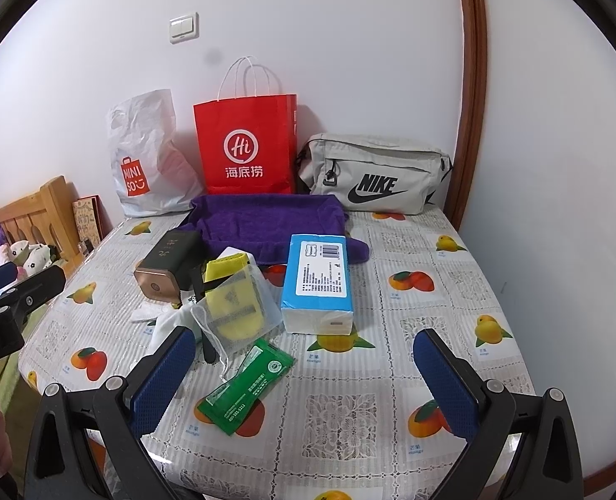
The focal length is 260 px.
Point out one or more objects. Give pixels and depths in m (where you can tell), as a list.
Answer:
- mesh pouch (237,305)
- green sachet (245,387): 0.265 m
- blue tissue pack (320,285): 0.332 m

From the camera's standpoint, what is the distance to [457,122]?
60.6cm

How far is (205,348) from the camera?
0.965 ft

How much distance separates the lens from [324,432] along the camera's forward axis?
0.731 ft

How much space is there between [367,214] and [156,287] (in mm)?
486

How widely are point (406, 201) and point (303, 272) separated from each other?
37.8cm

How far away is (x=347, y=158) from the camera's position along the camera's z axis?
1.856ft

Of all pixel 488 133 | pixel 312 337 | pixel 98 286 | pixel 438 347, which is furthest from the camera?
pixel 488 133

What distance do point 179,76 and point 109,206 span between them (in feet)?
1.865

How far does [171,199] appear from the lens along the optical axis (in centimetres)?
58.4

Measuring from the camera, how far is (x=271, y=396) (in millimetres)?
261

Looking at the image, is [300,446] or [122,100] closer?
[300,446]

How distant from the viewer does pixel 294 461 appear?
195 mm

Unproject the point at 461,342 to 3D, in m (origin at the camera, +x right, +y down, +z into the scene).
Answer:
(0.224, 0.134, 0.311)

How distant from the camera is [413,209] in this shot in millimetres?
611

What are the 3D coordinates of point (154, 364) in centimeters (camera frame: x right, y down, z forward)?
(-5.4, 4.0, 7.3)

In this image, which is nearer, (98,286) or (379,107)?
(98,286)

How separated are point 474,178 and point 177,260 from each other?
78.6cm
